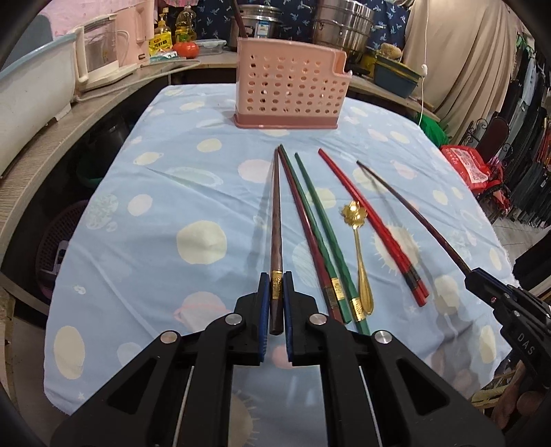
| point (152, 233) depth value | 0.18 m. |
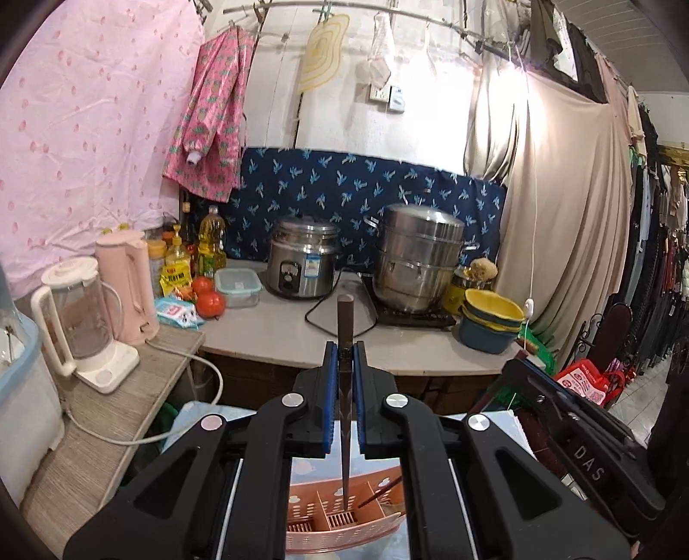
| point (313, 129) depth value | 1.04 m. |
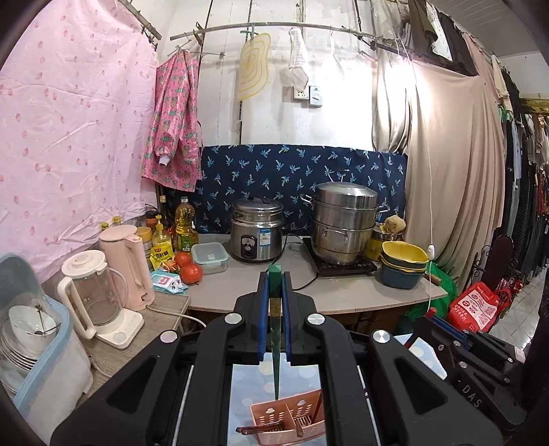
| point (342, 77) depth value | 0.87 m. |
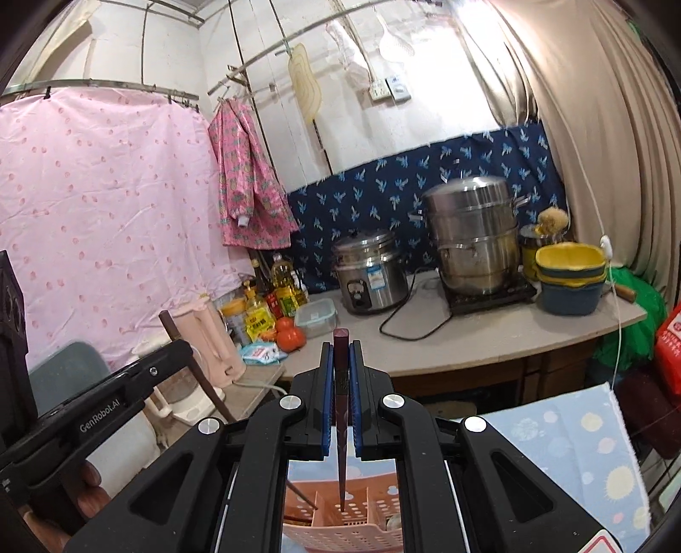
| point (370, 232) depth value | 0.93 m. |
